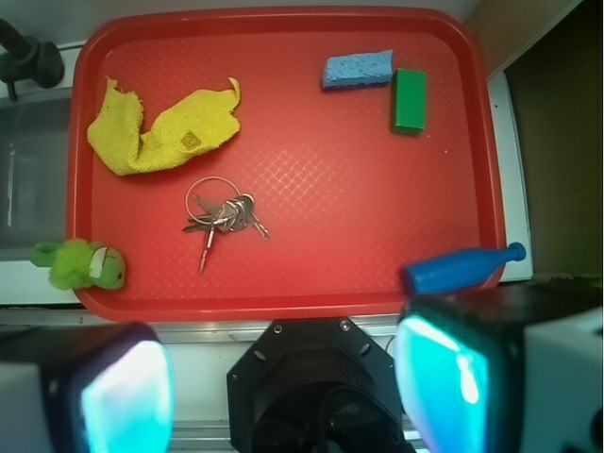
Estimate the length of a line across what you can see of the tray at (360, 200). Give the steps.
Real size ~ 41.0 cm
Edges: (69, 170), (496, 156)
Size in pixels = sqrt((496 - 69)**2 + (170 - 156)**2) = 427 px
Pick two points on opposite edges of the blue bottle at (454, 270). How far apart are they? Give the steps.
Real size ~ 11.4 cm
Edges: (403, 284), (525, 252)
Size in pixels = sqrt((525 - 403)**2 + (284 - 252)**2) = 126 px
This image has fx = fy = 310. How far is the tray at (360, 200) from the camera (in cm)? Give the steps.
Depth = focal length * real size / size in pixels = 310 * 41.0 / 427 = 29.8 cm
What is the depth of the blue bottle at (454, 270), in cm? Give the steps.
Depth = focal length * real size / size in pixels = 310 * 11.4 / 126 = 28.0 cm
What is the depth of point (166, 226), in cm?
29.5
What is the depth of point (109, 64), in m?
0.306
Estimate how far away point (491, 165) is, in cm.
28.9
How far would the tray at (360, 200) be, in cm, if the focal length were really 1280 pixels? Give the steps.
Depth = focal length * real size / size in pixels = 1280 * 41.0 / 427 = 122.9 cm
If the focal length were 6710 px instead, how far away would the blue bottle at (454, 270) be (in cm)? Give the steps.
Depth = focal length * real size / size in pixels = 6710 * 11.4 / 126 = 607.1 cm
